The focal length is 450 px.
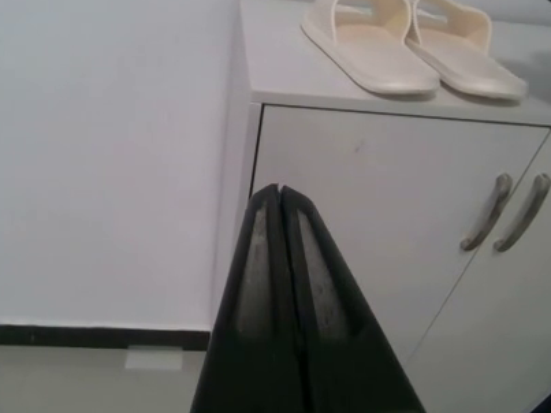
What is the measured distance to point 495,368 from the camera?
585mm

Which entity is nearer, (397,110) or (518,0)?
(397,110)

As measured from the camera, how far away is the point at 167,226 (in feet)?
2.262

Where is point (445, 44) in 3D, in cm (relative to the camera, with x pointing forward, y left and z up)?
(39.3, -14.5, 13.9)

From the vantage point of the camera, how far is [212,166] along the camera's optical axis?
630 millimetres

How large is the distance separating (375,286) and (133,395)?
0.577m

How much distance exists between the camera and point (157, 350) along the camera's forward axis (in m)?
0.866

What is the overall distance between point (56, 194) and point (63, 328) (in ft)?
1.024

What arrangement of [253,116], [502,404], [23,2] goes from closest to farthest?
[253,116] < [23,2] < [502,404]

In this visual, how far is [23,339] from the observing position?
80.6cm

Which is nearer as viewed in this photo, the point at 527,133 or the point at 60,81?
the point at 527,133

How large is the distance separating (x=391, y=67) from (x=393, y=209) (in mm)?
118

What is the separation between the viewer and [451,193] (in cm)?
38.6

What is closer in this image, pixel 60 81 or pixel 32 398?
pixel 60 81

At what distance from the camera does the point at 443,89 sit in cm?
35.2

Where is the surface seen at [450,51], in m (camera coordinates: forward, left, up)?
(0.383, -0.145, 0.130)

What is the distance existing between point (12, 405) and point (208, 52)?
2.308 feet

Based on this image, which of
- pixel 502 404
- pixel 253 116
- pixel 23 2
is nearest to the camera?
pixel 253 116

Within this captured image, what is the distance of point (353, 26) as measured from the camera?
394mm

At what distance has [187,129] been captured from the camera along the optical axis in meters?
0.592

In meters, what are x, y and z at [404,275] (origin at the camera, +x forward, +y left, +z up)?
(0.447, -0.126, -0.069)

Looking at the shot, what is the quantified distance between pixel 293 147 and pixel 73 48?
0.350 metres

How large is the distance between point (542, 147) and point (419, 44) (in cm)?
13.0
